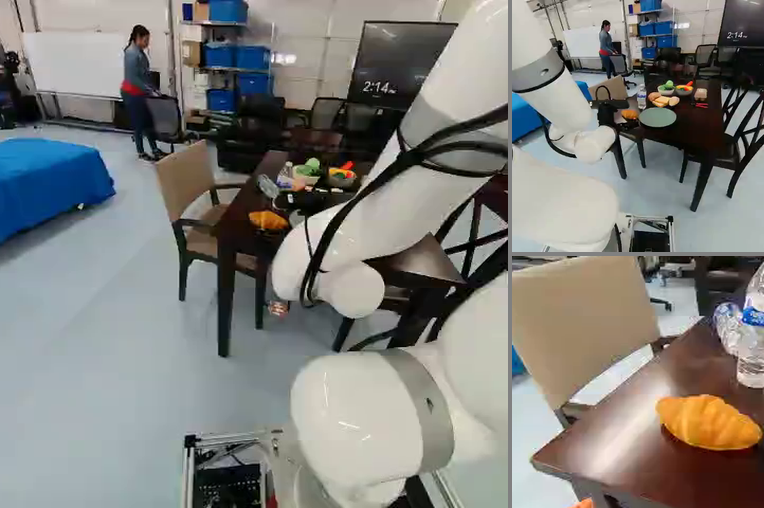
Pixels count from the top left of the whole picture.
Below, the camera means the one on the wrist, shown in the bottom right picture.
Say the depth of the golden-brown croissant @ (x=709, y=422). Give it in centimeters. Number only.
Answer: 33.6
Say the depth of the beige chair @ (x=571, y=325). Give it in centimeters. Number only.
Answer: 84.3
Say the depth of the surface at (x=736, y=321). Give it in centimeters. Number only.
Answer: 56.3
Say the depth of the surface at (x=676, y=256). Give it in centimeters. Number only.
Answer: 385.3
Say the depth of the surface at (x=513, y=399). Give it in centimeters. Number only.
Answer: 203.7
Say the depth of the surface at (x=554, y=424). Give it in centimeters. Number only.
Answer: 175.4
